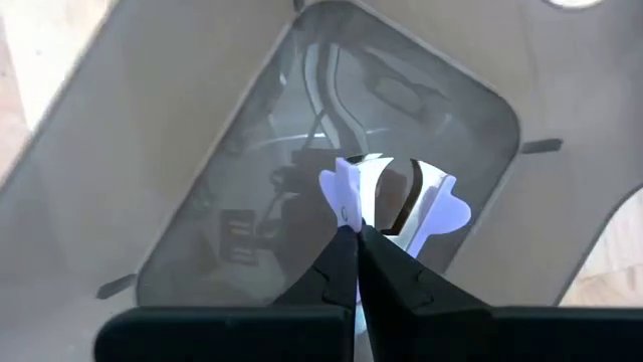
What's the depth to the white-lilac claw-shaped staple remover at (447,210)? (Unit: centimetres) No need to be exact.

roughly 12 cm

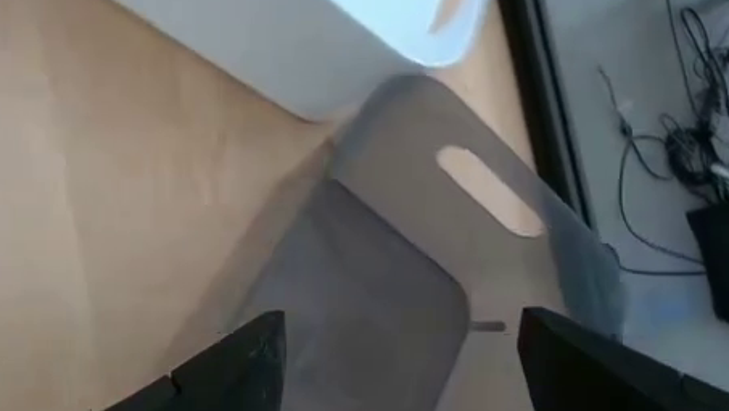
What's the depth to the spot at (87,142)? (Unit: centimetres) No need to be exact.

roughly 19 cm

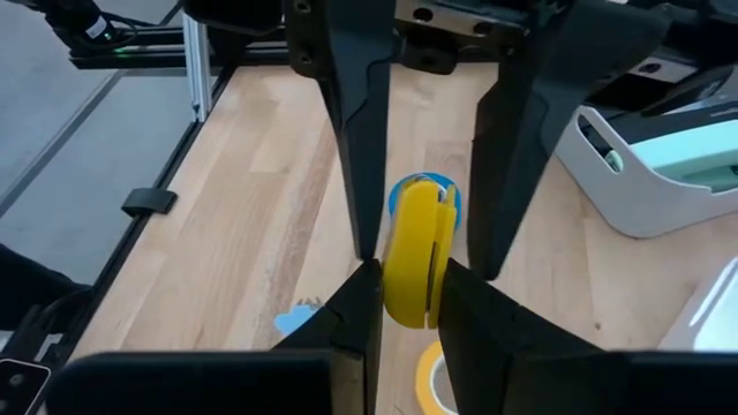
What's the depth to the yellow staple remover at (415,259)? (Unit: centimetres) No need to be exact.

roughly 9 cm

